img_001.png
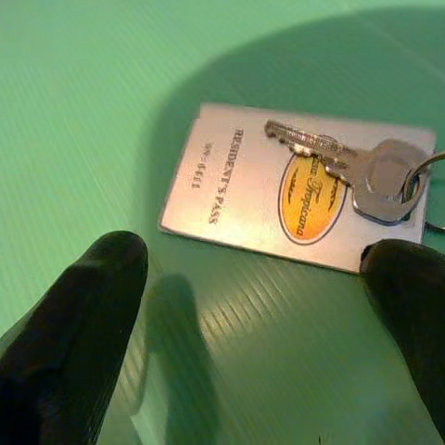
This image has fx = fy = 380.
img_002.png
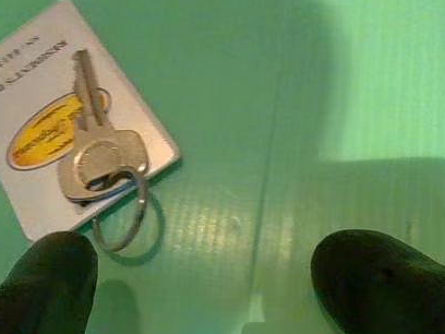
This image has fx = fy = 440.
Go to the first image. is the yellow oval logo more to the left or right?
right

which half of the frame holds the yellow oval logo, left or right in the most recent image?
left

